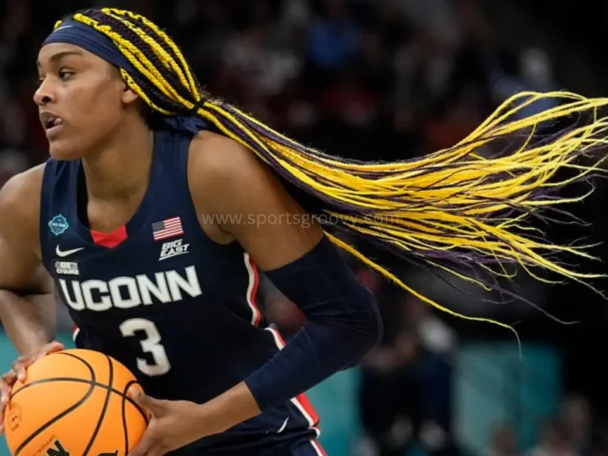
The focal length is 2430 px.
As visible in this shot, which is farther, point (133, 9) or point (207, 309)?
point (133, 9)

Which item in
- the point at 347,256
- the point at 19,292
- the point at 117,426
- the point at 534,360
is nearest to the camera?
the point at 117,426

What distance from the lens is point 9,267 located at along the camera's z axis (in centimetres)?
766

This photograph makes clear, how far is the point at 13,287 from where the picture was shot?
7807 millimetres

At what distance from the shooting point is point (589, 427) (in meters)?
17.4

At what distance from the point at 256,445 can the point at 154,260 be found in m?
0.75

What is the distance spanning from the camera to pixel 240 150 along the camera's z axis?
6738 millimetres

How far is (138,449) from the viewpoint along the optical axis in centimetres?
635

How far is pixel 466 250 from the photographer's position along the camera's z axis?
790 cm

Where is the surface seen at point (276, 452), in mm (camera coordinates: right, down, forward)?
(-81, 667, 7211)

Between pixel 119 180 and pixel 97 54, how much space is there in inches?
15.8

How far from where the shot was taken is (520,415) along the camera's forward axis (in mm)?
16846

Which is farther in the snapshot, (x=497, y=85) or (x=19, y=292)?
(x=497, y=85)

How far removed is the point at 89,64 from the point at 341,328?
0.99m

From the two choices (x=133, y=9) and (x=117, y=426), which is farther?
(x=133, y=9)

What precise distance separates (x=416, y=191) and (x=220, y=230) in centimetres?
79

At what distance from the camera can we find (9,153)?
1745 cm

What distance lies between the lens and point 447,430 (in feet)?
52.1

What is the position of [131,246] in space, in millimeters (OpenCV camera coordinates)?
(-480, 52, 6753)

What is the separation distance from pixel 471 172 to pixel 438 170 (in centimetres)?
11

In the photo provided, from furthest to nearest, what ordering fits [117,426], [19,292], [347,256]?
[347,256], [19,292], [117,426]

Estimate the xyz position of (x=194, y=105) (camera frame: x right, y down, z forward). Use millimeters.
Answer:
(-321, -358, 7101)

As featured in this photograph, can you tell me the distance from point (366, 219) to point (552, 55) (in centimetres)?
1656
